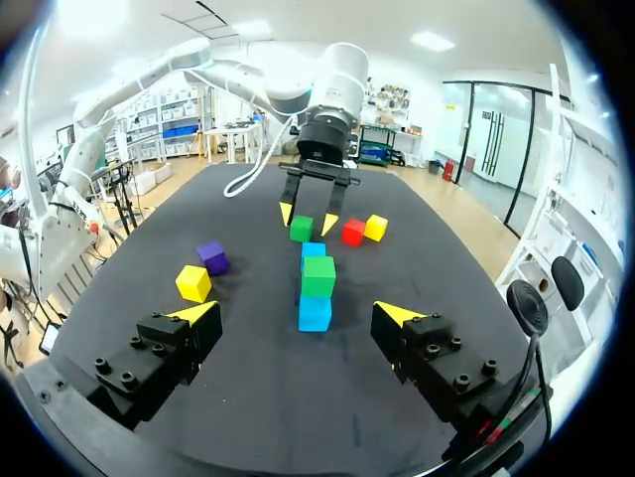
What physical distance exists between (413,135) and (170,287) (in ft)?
15.757

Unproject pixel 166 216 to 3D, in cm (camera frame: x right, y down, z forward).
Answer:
(-28.8, -3.1, 37.3)

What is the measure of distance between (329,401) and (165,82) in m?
5.267

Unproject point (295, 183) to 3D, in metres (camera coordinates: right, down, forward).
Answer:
(-0.013, -0.077, 0.334)

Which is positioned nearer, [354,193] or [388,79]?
[354,193]

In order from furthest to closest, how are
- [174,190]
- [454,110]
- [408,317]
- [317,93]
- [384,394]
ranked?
[454,110], [174,190], [317,93], [384,394], [408,317]

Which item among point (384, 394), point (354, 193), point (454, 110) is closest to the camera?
point (384, 394)

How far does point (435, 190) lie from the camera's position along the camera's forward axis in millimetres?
2890

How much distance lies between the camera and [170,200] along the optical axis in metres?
0.436

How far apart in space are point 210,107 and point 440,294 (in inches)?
183.70

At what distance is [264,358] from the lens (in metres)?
0.169

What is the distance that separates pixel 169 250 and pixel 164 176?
10.404 feet

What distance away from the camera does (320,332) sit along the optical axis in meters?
0.198

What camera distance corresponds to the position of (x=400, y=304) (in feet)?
0.752

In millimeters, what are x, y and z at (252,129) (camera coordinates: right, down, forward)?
(-566, -1128, 2106)

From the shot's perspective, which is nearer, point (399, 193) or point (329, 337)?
point (329, 337)

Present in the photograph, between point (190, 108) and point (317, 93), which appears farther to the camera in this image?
point (190, 108)

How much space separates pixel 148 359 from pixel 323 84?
375mm

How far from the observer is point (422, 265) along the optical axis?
0.290 m

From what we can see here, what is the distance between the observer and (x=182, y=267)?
0.259 m

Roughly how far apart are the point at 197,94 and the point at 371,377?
4.634 metres

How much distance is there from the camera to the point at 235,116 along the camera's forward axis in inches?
141.01

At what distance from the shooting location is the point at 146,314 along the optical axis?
0.606 ft
